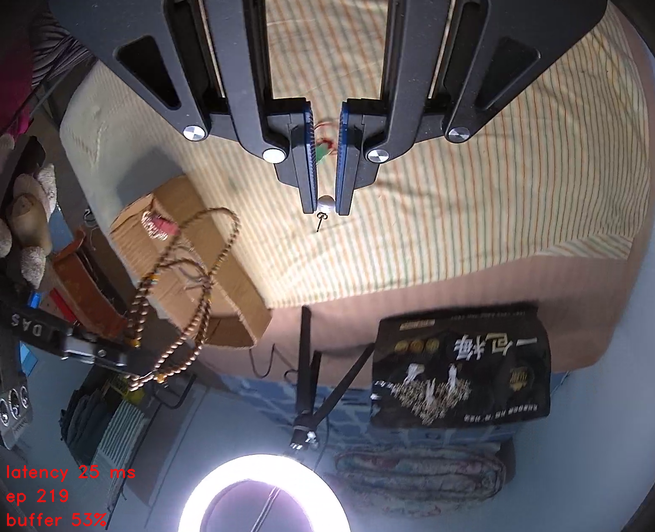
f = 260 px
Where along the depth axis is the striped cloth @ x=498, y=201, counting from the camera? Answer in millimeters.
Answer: 211mm
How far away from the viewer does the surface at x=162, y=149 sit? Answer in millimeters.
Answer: 260mm
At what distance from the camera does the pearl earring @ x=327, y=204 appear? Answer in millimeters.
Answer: 119mm
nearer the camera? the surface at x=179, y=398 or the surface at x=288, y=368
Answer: the surface at x=288, y=368
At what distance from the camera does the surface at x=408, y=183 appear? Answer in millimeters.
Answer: 230mm
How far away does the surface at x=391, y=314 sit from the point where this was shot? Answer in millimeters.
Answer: 350mm
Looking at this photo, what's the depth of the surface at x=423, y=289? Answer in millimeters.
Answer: 306mm
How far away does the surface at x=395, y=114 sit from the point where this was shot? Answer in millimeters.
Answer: 61mm
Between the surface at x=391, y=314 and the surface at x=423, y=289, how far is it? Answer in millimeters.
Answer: 67mm
